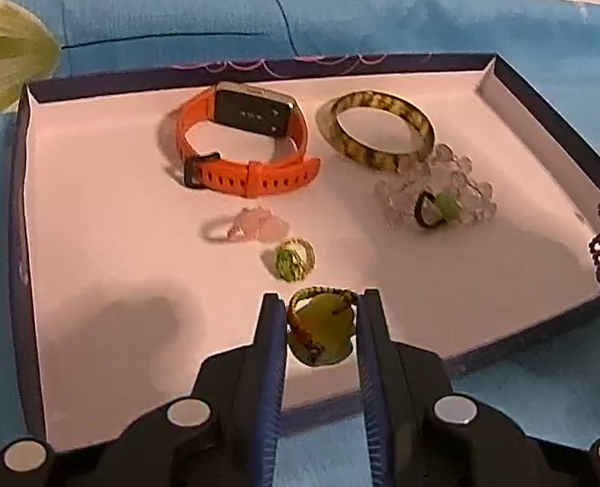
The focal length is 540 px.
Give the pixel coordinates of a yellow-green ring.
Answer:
[319, 338]

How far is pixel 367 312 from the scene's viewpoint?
4.53 inches

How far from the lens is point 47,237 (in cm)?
21.6

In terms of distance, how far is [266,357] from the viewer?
10.1 centimetres

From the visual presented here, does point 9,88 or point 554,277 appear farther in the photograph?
point 9,88

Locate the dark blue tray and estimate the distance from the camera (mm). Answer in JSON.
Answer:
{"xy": [20, 220], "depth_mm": 192}

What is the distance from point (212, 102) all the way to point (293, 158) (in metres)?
0.059

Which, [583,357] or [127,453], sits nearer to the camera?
[127,453]

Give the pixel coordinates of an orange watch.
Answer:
(246, 151)

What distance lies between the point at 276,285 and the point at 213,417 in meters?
0.140

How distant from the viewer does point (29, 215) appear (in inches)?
8.37

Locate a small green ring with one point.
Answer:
[293, 260]

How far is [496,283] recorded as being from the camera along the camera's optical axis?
0.795 ft

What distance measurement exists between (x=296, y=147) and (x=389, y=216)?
0.062 m

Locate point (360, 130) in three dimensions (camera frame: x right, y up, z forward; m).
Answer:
(0.034, 0.063, 0.297)

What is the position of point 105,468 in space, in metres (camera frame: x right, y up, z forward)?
(-0.028, -0.034, 0.071)

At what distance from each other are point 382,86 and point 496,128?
0.081 m

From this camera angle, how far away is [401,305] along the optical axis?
0.226 m

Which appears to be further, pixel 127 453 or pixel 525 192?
pixel 525 192

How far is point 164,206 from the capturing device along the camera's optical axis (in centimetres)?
23.9

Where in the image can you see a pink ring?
(246, 227)

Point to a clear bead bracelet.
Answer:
(435,198)

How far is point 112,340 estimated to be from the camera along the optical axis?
19.3cm
